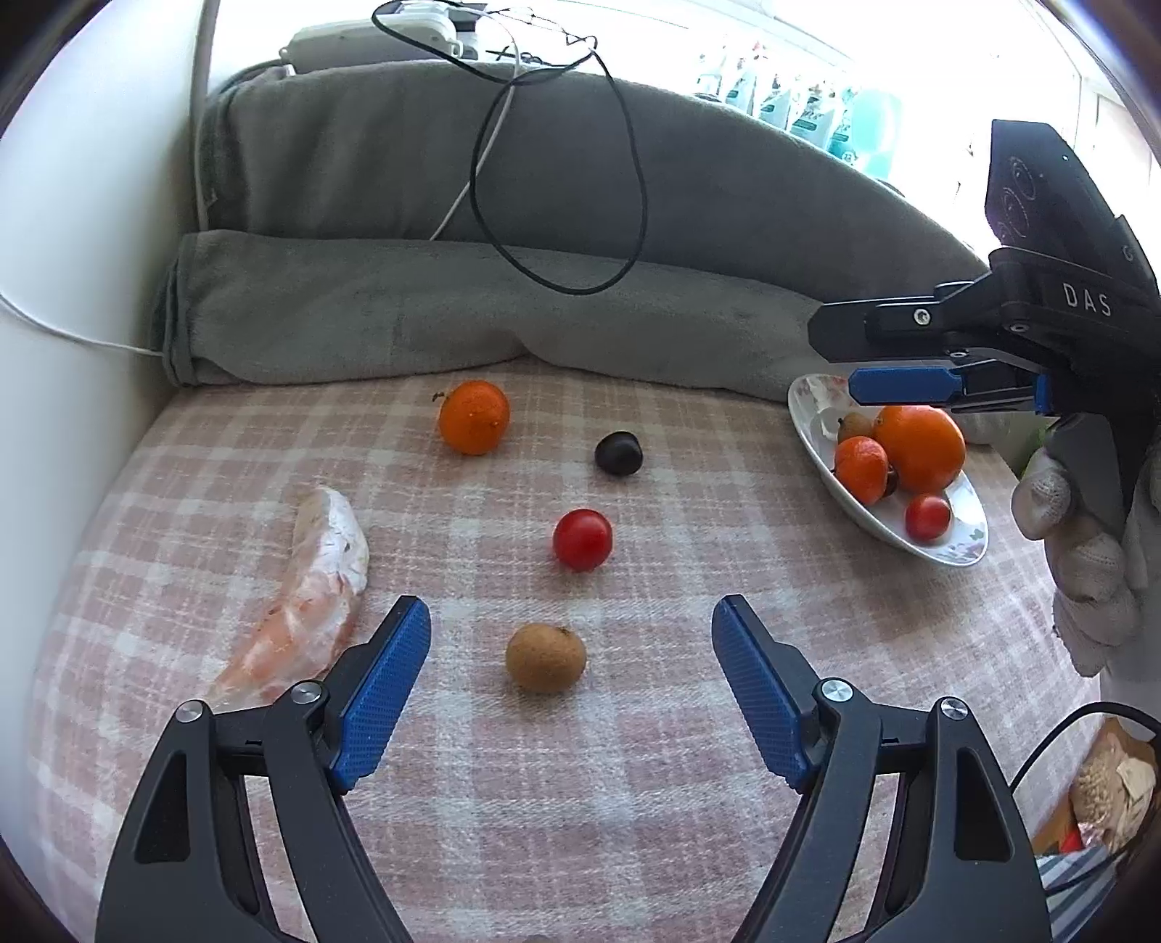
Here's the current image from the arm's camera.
Operator: Can you estimate how wide the cherry tomato at column 582, row 538 actually is? I need it in metres.
Robot: 0.023
Operator: What distance is the small brown round fruit at column 546, row 659 from the camera at? I need it in metres.
Robot: 0.134
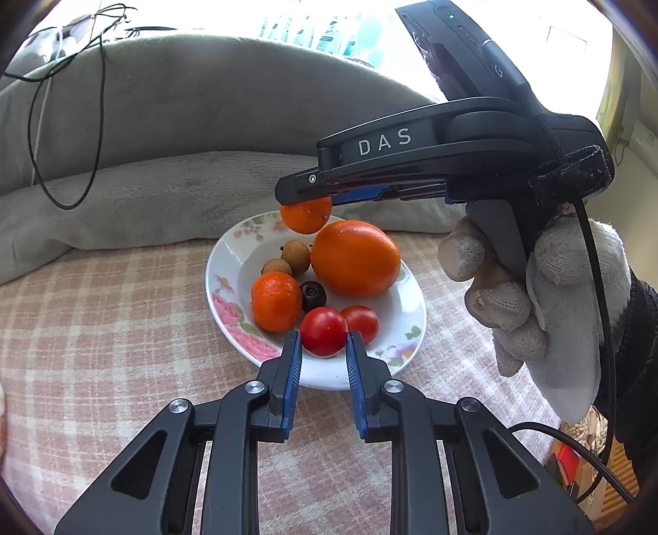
Operator: Can you estimate how wide the red cherry tomato at column 323, row 329 actually is? I need it in metres.
Robot: 0.023
Operator: What distance is the red cherry tomato at column 323, row 329 from the camera at? I need it in metres.
Robot: 0.114
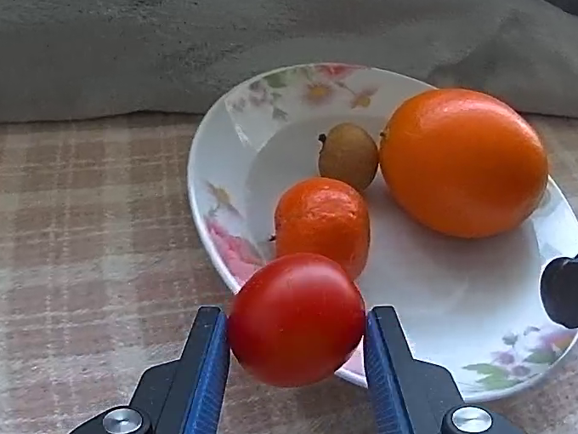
Operator: Can you estimate how wide the small red tomato at column 295, row 326 actually is? I need it in metres.
Robot: 0.031
Operator: What distance is the tangerine at column 465, row 164 from the camera at? I need it in metres.
Robot: 0.198
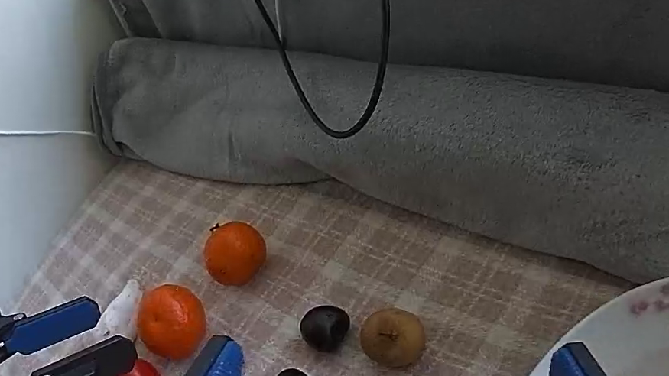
Operator: Can you estimate how wide the brown fruit at column 391, row 333 actually is? I need it in metres.
Robot: 0.028
Operator: What distance is the orange at column 170, row 323 from the camera at? I need it in metres.
Robot: 0.224
